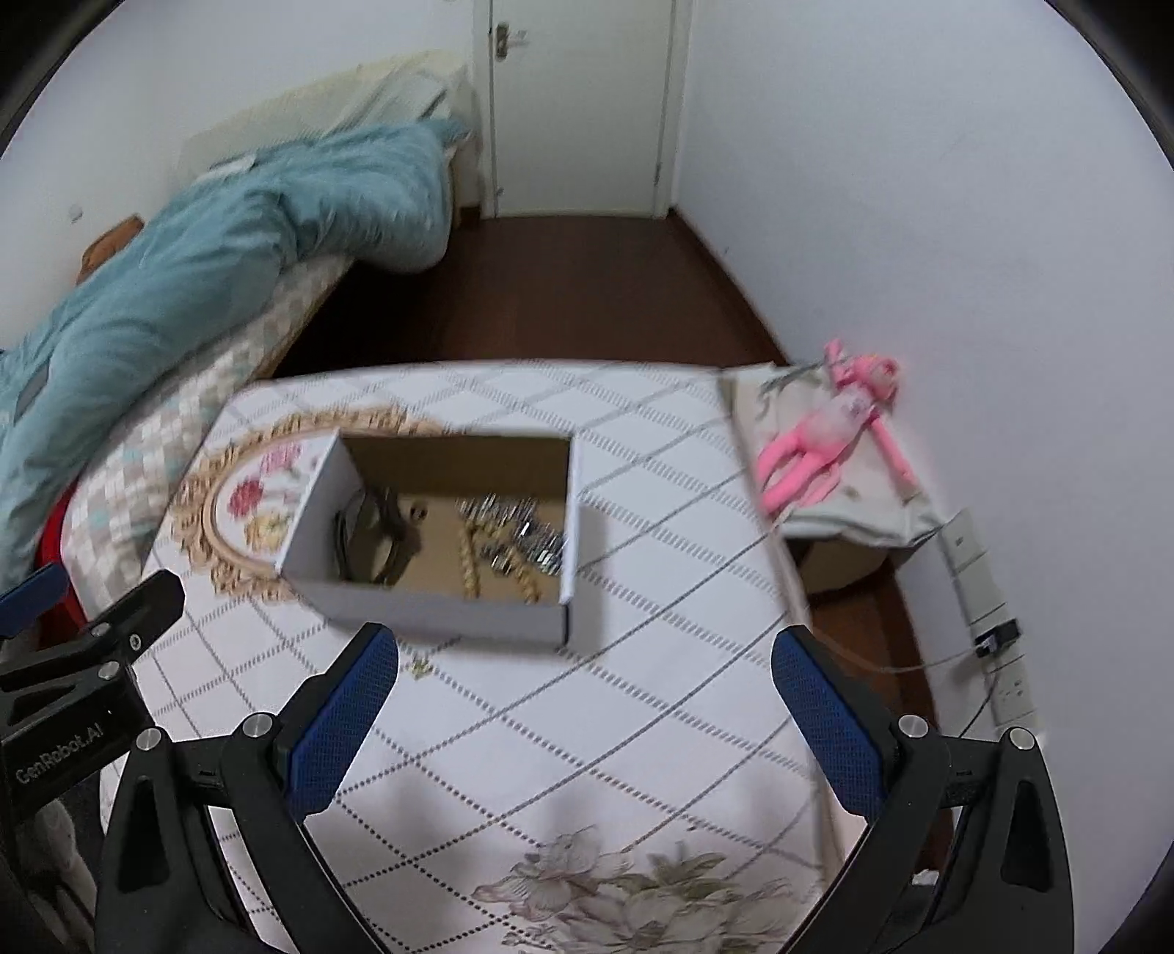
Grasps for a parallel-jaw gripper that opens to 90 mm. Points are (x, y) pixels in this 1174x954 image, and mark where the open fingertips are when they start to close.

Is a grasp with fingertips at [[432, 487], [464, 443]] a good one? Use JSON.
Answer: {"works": true}

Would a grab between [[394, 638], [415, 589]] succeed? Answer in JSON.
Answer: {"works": true}

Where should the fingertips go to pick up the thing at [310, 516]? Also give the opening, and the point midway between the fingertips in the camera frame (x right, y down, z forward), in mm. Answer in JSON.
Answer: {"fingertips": [[393, 642], [429, 585]], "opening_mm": 42, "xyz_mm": [-101, 67, 245]}

